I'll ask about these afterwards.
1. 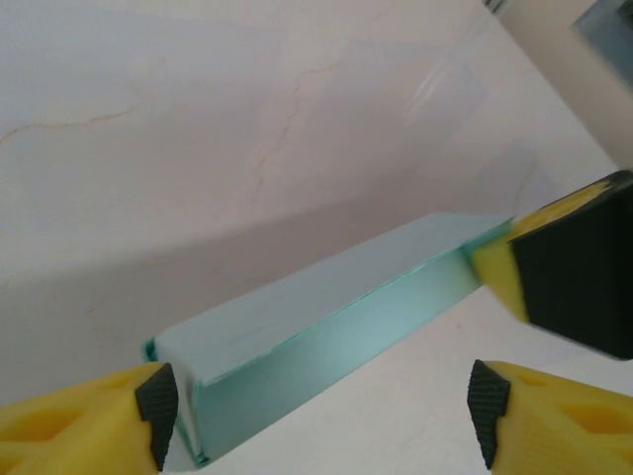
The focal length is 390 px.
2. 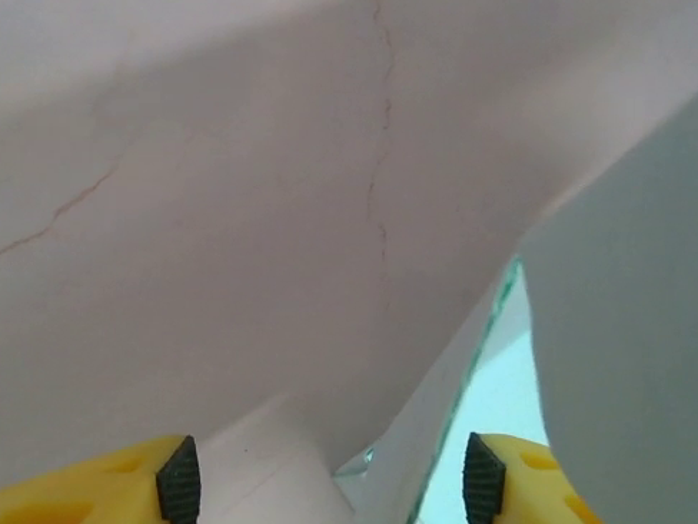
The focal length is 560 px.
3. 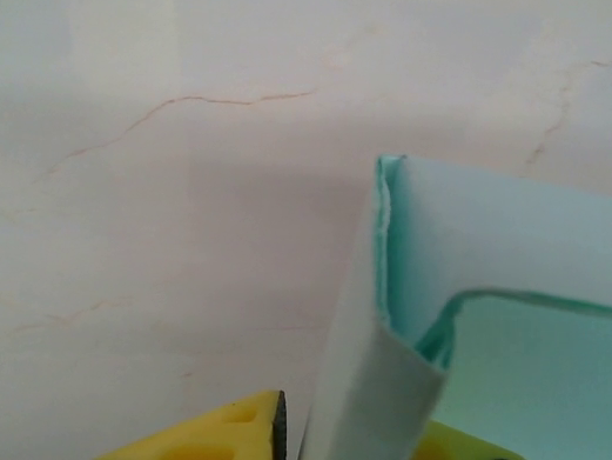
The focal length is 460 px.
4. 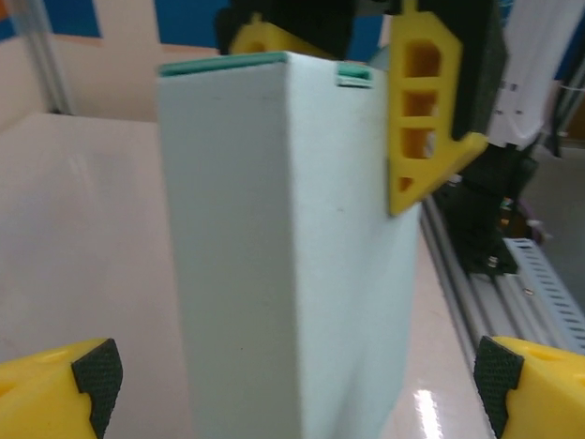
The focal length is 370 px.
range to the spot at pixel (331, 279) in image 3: 186mm
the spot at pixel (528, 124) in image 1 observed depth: 516mm
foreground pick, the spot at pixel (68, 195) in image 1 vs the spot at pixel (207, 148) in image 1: the spot at pixel (68, 195) in image 1
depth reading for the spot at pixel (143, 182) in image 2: 209mm
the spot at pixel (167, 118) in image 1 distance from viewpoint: 290mm
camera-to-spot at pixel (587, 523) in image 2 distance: 70mm
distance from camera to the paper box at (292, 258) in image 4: 81mm
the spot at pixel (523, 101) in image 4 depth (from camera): 377mm
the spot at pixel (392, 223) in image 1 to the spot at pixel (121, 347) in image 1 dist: 219mm
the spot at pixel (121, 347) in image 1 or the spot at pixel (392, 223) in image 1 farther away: the spot at pixel (392, 223) in image 1
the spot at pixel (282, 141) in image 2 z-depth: 233mm
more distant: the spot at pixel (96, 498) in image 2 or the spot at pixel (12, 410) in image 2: the spot at pixel (12, 410) in image 2
